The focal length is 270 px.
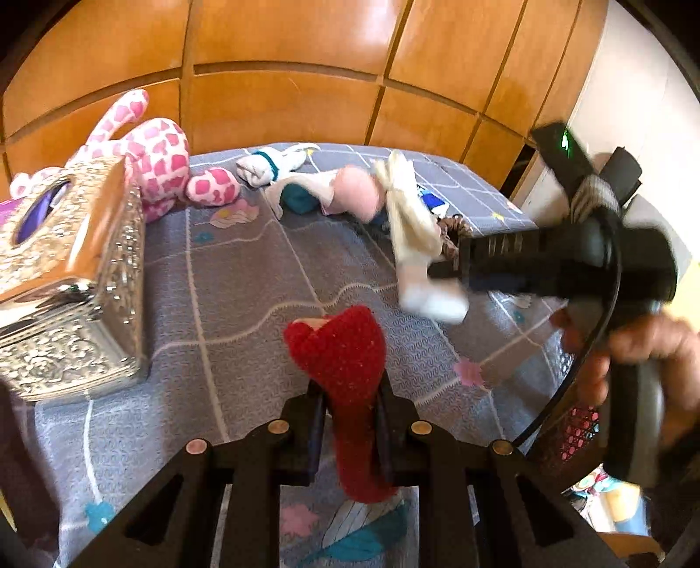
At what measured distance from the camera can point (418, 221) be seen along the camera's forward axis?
22.3cm

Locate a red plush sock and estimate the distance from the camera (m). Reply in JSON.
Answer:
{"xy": [339, 354], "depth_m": 0.092}

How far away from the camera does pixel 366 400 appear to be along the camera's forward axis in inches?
3.74

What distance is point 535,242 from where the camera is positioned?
12.0cm

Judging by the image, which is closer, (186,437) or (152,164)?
(186,437)

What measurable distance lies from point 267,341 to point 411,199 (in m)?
0.176

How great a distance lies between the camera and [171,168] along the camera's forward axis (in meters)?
0.185

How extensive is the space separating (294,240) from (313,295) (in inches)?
2.85

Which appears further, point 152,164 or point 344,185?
point 344,185

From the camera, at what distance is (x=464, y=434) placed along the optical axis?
166mm

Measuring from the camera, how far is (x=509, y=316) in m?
0.265

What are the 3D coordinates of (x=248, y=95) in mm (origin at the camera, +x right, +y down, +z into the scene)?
(-173, -364, 339)

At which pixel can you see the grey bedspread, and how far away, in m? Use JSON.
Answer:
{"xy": [228, 279], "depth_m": 0.208}

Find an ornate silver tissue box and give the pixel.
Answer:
[65, 271]

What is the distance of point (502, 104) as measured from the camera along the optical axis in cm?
57.2

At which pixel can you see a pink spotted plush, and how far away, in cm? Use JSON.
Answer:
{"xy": [158, 161], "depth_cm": 17.0}

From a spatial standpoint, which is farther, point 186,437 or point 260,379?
point 260,379

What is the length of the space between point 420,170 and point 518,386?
1.482ft

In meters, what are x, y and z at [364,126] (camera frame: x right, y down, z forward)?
(0.038, -0.397, 0.504)

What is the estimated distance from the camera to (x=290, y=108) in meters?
0.399

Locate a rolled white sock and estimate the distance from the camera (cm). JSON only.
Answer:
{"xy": [262, 168], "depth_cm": 28.5}

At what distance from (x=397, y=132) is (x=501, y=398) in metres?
0.614
